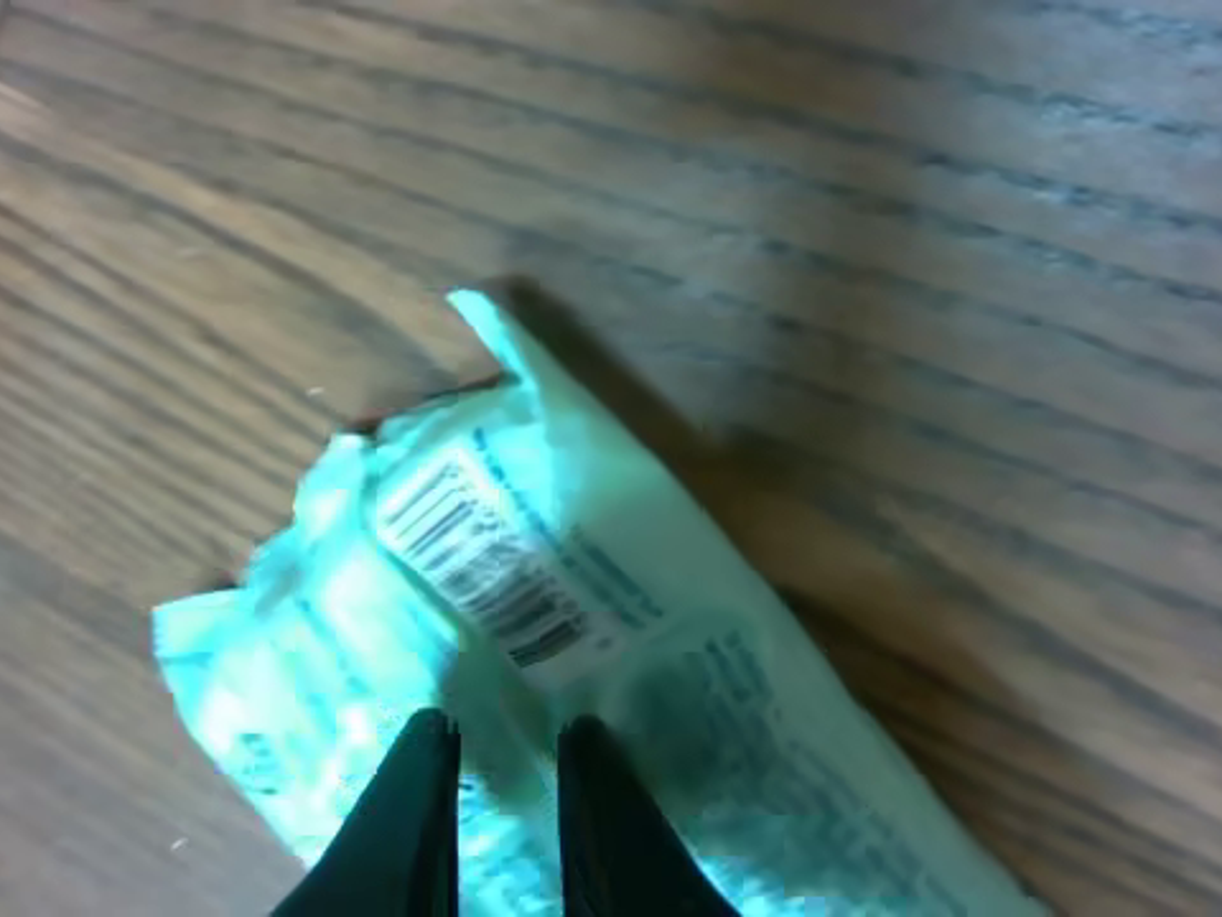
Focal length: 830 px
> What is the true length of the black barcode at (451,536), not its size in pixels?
roughly 2.5 centimeters
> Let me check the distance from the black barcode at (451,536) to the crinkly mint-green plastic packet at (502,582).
roughly 0.8 centimeters
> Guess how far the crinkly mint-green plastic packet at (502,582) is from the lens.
roughly 9.2 centimeters
